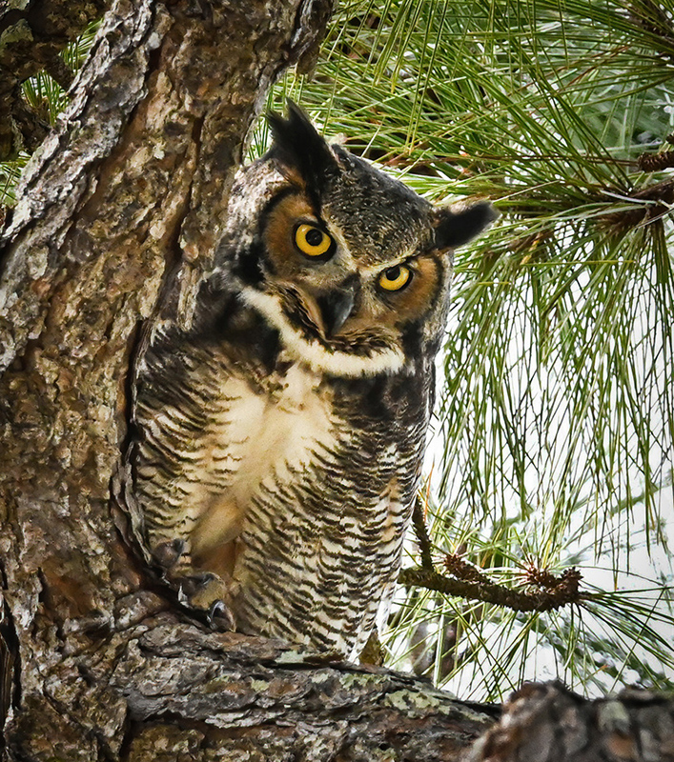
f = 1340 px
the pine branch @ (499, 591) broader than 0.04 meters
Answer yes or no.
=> No
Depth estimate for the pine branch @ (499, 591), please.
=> 1.109 meters
